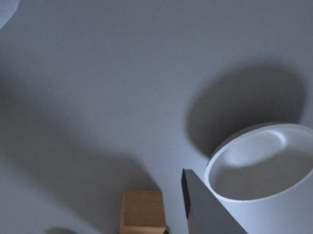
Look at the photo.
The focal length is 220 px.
<question>Is the bowl @ (261, 162) sitting left or right of the fingertips?
[a] right
[b] left</question>
<answer>[a]</answer>
<question>Where does the cube @ (142, 218) sit, left or right, with respect to the gripper?
[a] right
[b] left</question>
<answer>[a]</answer>
<question>Give me the range from the camera to the cube @ (142, 218).
[a] 354 millimetres
[b] 168 millimetres</question>
<answer>[b]</answer>
<question>What's the forward offset of the bowl @ (261, 162) from the fingertips along the tool axis?
[a] 53 millimetres
[b] 26 millimetres</question>
<answer>[a]</answer>
